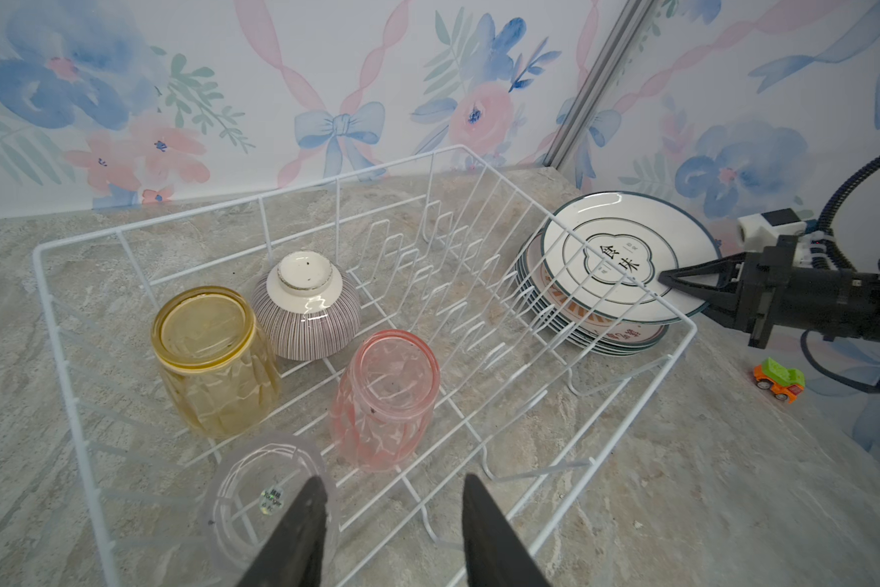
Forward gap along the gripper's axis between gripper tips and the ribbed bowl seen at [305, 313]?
Roughly 0.200 metres

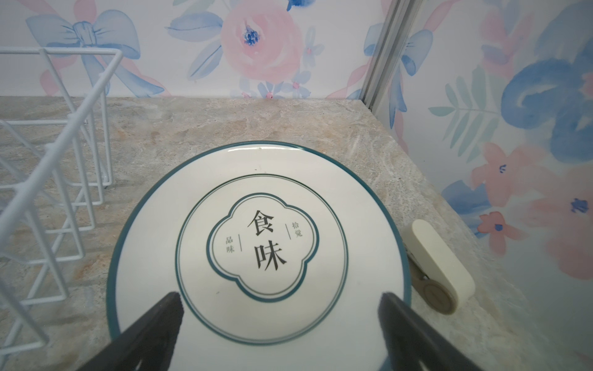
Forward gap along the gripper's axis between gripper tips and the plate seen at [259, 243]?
Roughly 0.065 metres

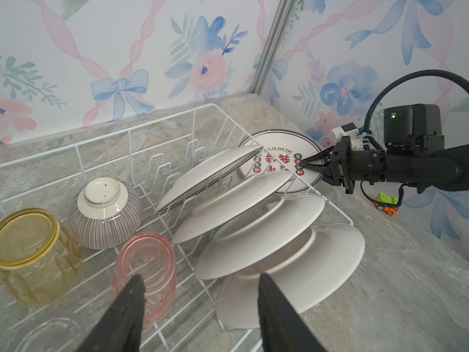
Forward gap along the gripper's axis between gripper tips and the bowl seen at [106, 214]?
Roughly 0.192 metres

